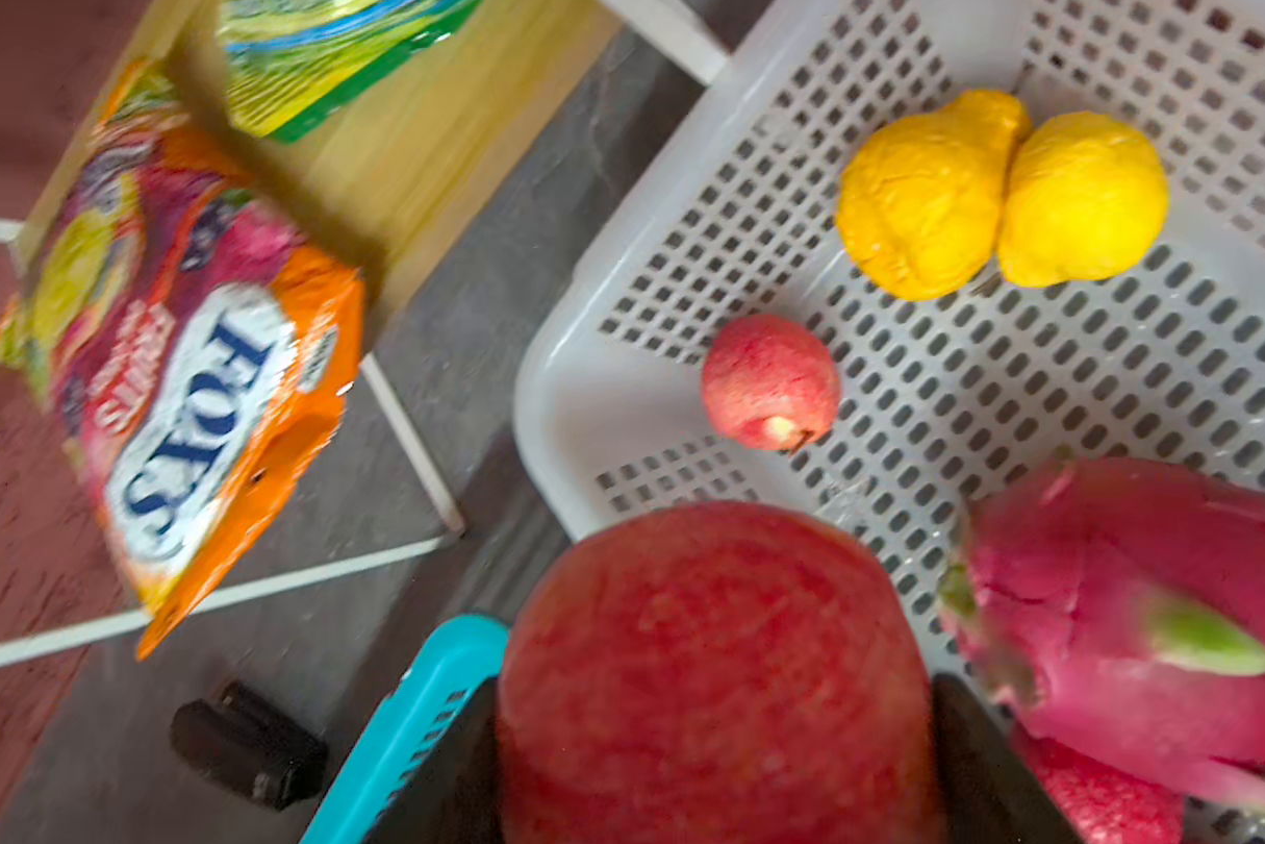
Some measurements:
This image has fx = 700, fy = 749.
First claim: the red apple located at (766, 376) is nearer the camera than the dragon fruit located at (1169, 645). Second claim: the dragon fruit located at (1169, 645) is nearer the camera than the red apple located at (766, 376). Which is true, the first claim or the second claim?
the second claim
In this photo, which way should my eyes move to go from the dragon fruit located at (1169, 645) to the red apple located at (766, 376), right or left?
left
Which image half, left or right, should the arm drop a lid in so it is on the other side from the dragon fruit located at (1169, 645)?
left
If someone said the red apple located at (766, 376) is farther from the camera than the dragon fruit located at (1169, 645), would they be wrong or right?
right
